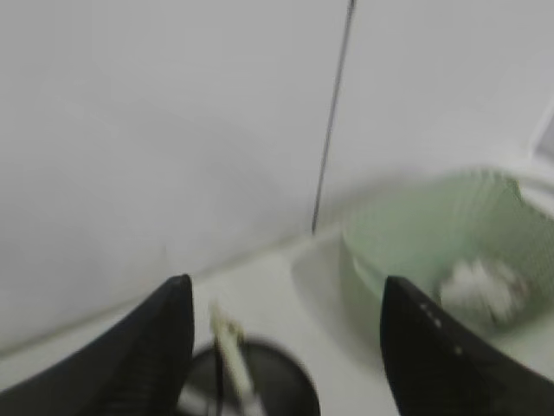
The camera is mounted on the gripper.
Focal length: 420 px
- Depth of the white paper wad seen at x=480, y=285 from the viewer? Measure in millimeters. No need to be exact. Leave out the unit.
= 383
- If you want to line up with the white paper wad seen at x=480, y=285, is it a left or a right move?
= right
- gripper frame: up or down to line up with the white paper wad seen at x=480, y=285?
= down
